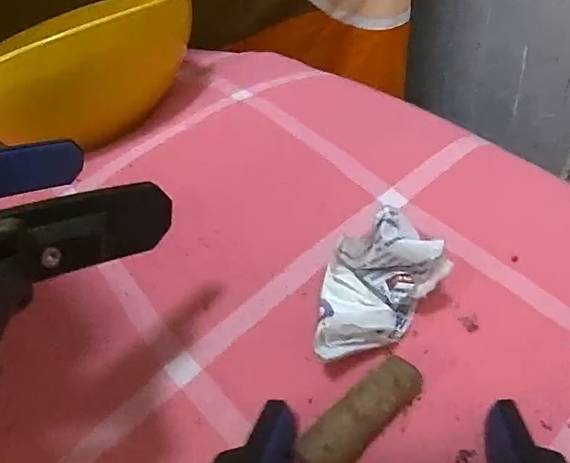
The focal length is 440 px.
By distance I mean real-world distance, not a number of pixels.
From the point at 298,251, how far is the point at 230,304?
3.1 cm

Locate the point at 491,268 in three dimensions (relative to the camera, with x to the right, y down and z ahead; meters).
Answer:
(0.073, 0.012, 0.144)

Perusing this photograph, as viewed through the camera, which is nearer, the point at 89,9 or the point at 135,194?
the point at 135,194

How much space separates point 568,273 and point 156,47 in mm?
206

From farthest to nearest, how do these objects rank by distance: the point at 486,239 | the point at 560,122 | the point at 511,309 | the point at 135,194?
1. the point at 560,122
2. the point at 486,239
3. the point at 511,309
4. the point at 135,194

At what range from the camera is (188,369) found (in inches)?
5.17

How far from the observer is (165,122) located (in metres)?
0.220

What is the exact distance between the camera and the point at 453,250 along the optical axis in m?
0.152

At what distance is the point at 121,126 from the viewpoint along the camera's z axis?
216 mm

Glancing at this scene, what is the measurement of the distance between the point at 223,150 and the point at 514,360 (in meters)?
0.147

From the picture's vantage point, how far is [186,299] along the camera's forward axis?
14.9cm

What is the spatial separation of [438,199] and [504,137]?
0.473 metres

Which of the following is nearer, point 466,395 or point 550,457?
point 550,457

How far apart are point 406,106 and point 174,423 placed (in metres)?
0.185

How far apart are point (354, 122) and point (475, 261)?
0.094 metres

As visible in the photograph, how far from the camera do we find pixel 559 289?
0.436 ft

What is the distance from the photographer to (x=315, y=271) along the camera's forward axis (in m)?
0.152

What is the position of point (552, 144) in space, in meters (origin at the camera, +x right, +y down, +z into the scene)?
(0.347, -0.131, 0.508)

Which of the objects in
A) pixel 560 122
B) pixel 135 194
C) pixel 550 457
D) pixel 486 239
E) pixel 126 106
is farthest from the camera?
pixel 560 122

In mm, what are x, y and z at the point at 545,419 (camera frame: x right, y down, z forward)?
(74, 53, 103)

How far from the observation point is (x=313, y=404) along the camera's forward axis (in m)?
0.118

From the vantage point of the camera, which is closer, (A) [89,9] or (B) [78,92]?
(B) [78,92]

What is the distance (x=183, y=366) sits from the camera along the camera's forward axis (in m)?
0.132
